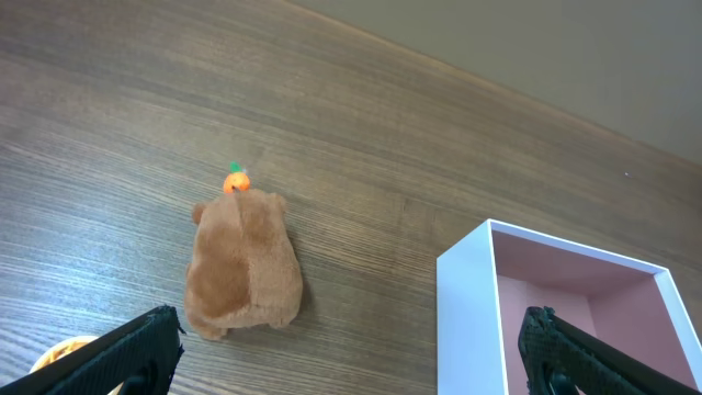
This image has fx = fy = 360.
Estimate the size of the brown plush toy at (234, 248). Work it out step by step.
Real size ≈ 9.3 cm
Endpoints: (224, 194), (249, 326)
Size in the image = √((249 − 224)² + (326 − 194)²) = 134 px
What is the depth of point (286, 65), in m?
0.457
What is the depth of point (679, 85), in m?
0.513
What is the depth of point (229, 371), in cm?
26.5
